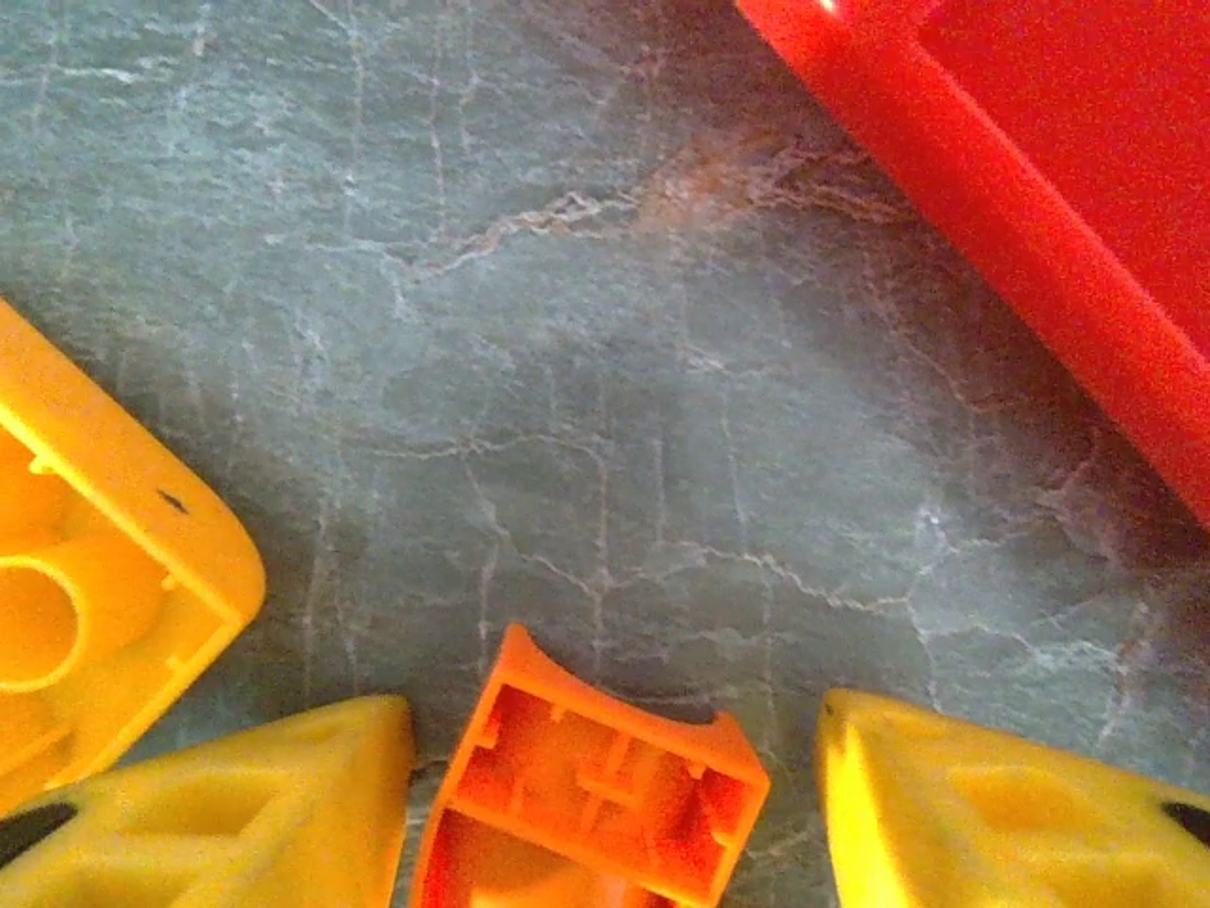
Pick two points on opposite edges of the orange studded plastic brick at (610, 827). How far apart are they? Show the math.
True size ≈ 3.3 cm
Edge pixels: (452, 761), (727, 877)
Size in the image = sqrt((727 - 452)^2 + (877 - 761)^2) = 298 px
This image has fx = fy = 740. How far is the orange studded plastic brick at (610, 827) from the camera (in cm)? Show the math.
Distance from the camera = focal length * true size / size in the image = 740 * 3.3 / 298 = 8.2 cm
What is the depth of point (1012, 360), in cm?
9.7
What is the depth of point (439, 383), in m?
0.09
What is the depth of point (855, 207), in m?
0.10
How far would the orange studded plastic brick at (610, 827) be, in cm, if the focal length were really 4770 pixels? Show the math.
Distance from the camera = focal length * true size / size in the image = 4770 * 3.3 / 298 = 52.8 cm
